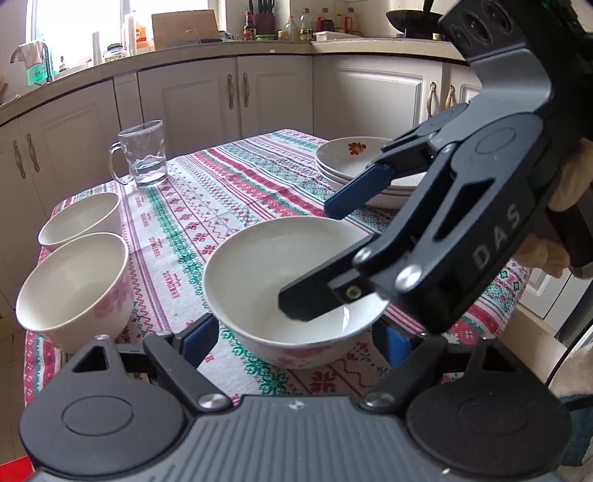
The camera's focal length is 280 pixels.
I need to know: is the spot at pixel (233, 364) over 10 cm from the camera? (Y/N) Y
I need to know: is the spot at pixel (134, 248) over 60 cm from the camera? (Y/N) N
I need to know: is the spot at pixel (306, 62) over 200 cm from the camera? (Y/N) N
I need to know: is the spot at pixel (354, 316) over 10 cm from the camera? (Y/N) Y
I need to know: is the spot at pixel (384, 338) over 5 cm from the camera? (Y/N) Y
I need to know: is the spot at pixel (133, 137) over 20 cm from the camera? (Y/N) Y
